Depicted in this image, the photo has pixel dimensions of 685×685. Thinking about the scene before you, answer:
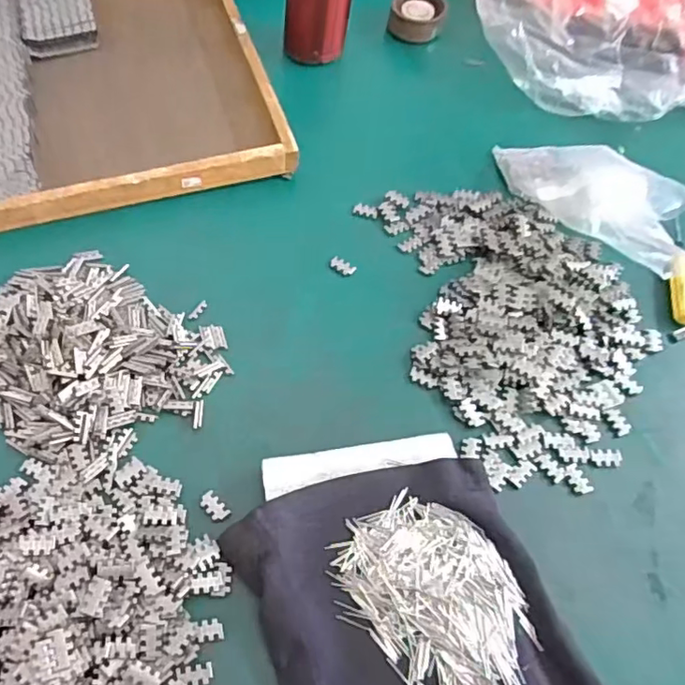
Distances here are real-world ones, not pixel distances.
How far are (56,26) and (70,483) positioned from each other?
0.512 meters

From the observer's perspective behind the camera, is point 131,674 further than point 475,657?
No

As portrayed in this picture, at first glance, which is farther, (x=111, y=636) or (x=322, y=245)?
(x=322, y=245)

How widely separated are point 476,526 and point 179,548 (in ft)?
0.641

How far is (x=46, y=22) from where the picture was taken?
606mm

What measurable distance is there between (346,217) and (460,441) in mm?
228

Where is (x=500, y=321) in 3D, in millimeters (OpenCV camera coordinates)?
(119, -13, 481)

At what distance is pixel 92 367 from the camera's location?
40.5 cm

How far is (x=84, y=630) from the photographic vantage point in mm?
303

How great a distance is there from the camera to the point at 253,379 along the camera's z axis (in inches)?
17.17

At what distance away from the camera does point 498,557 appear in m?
0.382

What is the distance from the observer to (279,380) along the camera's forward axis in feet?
1.440

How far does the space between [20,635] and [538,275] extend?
18.25 inches

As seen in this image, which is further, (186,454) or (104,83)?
(104,83)

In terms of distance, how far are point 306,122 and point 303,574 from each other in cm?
44.8

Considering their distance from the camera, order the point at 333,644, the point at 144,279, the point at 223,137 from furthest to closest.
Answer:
the point at 223,137
the point at 144,279
the point at 333,644

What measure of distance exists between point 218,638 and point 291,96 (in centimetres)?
52.8

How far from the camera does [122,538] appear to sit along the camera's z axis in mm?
343

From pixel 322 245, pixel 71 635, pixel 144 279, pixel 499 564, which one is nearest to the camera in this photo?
pixel 71 635

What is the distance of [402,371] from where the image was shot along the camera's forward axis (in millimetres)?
459

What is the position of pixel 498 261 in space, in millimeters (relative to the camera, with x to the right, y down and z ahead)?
(127, -64, 527)

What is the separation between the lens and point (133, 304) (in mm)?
450

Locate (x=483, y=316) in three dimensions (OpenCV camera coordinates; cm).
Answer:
(10.6, -1.7, 48.5)
